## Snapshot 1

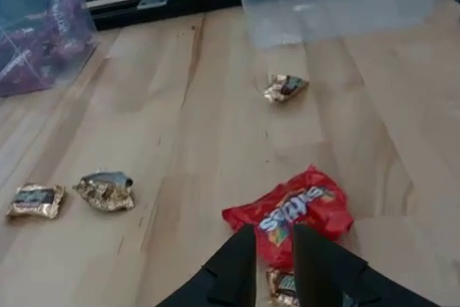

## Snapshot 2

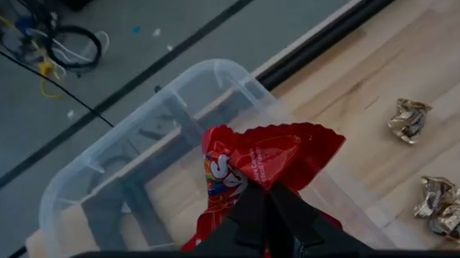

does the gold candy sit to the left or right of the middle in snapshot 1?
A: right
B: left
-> B
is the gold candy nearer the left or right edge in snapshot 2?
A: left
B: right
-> B
